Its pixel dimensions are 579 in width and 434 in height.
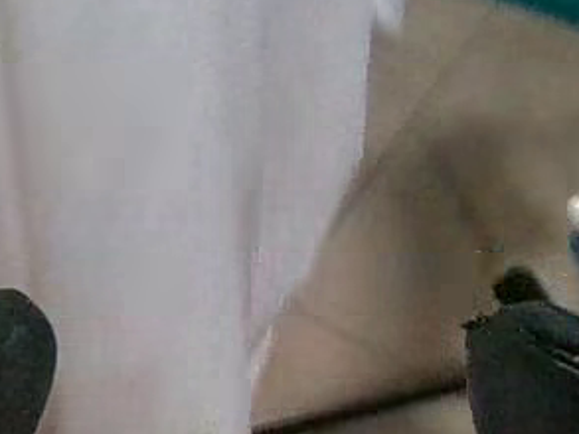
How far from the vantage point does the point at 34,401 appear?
0.09 metres

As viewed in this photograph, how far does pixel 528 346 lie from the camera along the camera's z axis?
3.42 inches

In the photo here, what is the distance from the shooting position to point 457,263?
95.8cm

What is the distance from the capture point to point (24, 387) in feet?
0.29

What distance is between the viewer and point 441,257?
95.6 centimetres

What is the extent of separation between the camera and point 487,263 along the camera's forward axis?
96.9 centimetres

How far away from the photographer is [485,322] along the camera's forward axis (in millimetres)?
100

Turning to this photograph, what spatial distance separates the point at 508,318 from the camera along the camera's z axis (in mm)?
94

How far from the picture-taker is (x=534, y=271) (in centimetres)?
98.0
